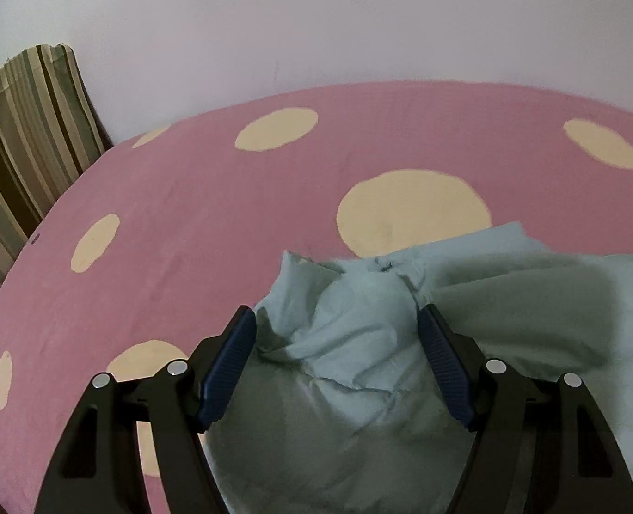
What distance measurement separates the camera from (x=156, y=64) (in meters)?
0.424

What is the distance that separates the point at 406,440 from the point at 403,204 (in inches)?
6.03

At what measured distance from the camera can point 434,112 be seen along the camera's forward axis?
0.869ft

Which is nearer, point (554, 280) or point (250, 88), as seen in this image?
point (554, 280)

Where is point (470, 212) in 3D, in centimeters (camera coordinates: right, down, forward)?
(10.6, -3.0, 17.4)

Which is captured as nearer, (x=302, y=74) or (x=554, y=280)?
(x=554, y=280)

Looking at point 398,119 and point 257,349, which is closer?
point 257,349

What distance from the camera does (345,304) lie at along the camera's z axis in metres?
0.128

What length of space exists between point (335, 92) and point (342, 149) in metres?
0.168

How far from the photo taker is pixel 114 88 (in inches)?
19.34

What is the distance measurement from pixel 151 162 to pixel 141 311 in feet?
1.025

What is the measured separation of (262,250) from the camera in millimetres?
205

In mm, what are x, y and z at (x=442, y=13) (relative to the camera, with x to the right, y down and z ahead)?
(163, -326, 247)

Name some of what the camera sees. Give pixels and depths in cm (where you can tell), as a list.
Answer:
- jacket (430, 379)
- pink spotted bed (199, 227): 24.3 cm

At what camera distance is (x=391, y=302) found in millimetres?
121

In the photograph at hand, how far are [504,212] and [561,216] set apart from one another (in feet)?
0.161

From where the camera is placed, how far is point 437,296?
0.123 metres

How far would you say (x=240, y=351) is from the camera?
0.102 metres
